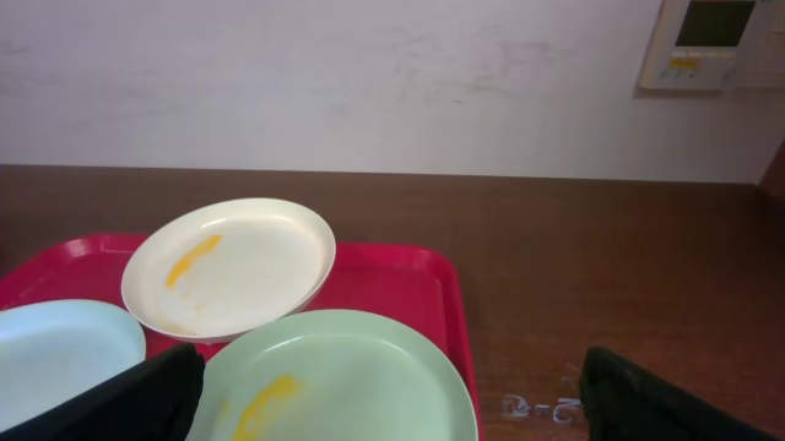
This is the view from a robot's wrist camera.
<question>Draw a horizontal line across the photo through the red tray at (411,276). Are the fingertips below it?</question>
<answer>Yes.</answer>
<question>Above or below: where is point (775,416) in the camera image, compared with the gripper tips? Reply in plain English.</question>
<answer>Point (775,416) appears below the gripper tips in the camera image.</answer>
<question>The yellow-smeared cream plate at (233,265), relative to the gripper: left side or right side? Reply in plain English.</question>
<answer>Left, as far as I can tell.</answer>
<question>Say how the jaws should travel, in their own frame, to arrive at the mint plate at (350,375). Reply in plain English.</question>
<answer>2.9cm left, 15.1cm down and 14.2cm forward to get there.</answer>
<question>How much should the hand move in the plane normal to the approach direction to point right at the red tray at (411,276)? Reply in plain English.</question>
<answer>Aligning the claw with the red tray at (411,276) in the gripper frame takes 2.1cm right and 14.6cm down.</answer>
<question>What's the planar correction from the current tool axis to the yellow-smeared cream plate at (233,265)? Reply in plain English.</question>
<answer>The sideways and vertical offset from the gripper's axis to the yellow-smeared cream plate at (233,265) is 15.5cm left and 13.3cm down.</answer>
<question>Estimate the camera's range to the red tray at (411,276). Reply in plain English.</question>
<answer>About 39.8cm from the camera.</answer>
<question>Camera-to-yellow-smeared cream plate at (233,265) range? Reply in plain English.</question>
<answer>Roughly 39.1cm.</answer>
